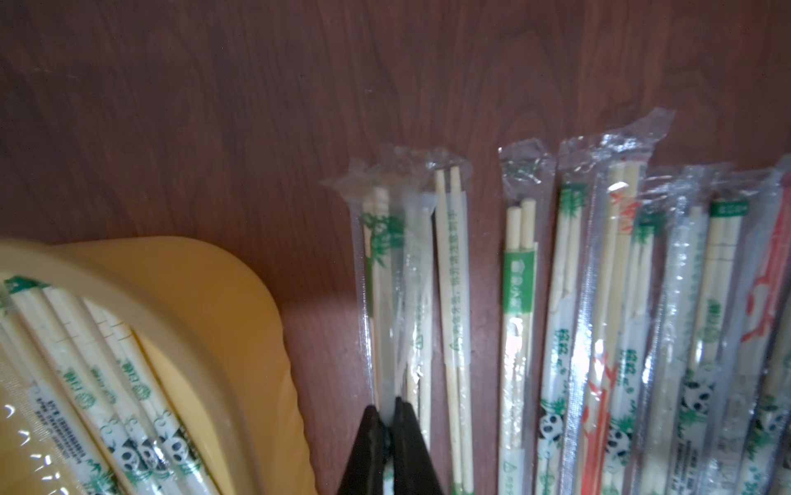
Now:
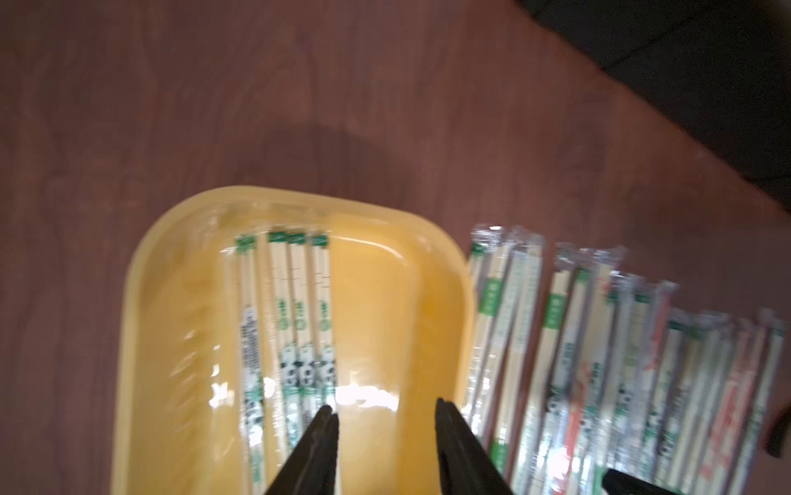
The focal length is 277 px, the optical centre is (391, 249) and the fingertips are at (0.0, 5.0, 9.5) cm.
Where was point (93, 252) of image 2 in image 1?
out of view
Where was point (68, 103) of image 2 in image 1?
out of view
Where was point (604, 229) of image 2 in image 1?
[614, 85]
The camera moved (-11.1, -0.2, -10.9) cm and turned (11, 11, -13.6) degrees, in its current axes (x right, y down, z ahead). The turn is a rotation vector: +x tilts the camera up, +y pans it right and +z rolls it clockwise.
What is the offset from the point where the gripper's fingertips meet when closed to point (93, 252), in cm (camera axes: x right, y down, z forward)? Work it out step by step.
In image 1: out of view, so can't triangulate
Depth: about 16.9 cm
Right of the camera = (x - centre x) * depth / focal length = (93 - 391) * 16.9 / 277 = -18.2 cm
Down from the camera = (y - centre y) * depth / focal length = (252 - 249) * 16.9 / 277 = 0.2 cm
Offset = (right, down, depth) - fingertips = (-18.2, 0.2, 16.9) - (0.0, 5.0, 9.5) = (-18.2, -4.8, 7.4) cm
Between the fingers? no
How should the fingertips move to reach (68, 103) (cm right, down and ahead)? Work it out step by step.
In image 1: out of view, so can't triangulate
Depth: about 16.2 cm
Right of the camera: about -19.0 cm
Down from the camera: about -8.0 cm
Offset = (right, down, depth) - fingertips = (-19.0, -8.0, 16.2) - (0.0, 5.0, 9.5) = (-19.0, -13.0, 6.7) cm
Between the fingers? no
